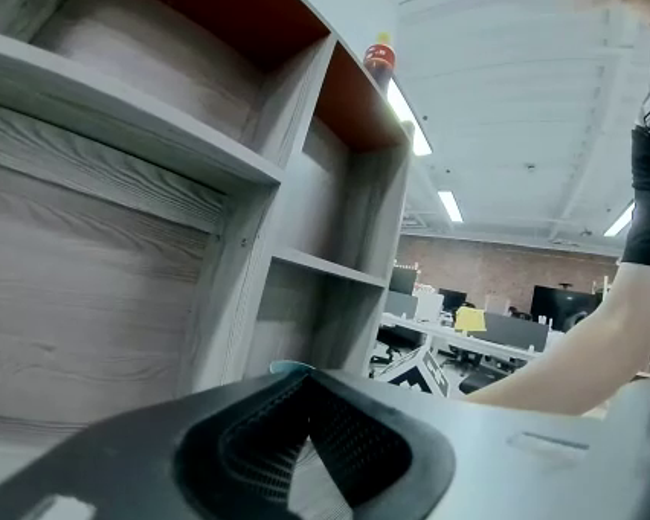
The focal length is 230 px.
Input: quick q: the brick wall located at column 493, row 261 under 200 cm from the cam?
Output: no
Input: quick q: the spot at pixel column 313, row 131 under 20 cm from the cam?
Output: no
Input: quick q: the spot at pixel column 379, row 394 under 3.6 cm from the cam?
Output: no
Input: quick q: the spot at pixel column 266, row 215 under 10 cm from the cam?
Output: no
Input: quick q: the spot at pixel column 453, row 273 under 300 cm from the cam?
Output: no
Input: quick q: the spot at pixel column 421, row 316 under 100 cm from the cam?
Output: no
